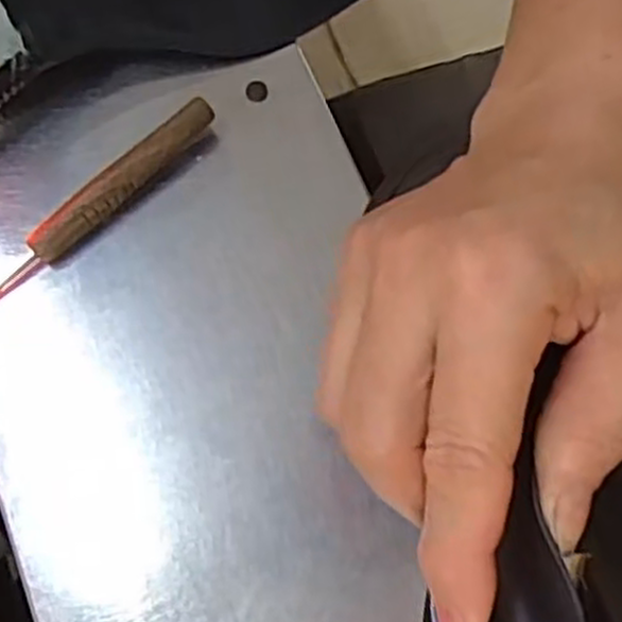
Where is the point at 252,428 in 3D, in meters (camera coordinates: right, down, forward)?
(-0.025, 0.049, 0.355)

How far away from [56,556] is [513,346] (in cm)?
22.7

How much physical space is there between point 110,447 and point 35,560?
54mm

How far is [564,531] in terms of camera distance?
0.693 feet

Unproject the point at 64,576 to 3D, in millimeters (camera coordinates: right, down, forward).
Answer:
(-99, 107, 334)

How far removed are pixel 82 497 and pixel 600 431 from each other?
8.54 inches

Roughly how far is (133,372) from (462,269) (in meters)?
0.20

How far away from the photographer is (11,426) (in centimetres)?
35.3

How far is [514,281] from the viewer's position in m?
0.19

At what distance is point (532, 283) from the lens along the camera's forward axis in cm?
19.1

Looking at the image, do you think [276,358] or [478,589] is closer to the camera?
[478,589]

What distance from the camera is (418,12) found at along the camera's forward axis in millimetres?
1370

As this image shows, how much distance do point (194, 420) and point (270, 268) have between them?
0.247 feet

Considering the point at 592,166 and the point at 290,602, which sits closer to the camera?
the point at 592,166

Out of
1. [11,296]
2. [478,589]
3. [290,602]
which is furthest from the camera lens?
[11,296]

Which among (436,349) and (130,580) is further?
(130,580)

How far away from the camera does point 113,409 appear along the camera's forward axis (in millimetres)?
354

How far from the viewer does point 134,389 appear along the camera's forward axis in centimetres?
35.7

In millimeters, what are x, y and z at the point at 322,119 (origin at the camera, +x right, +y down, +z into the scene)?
(5, -90, 397)

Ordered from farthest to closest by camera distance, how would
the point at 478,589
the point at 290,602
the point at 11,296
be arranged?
1. the point at 11,296
2. the point at 290,602
3. the point at 478,589

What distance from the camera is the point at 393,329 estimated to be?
20.4 cm

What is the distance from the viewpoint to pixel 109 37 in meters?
0.39

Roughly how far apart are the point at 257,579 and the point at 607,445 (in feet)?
0.57
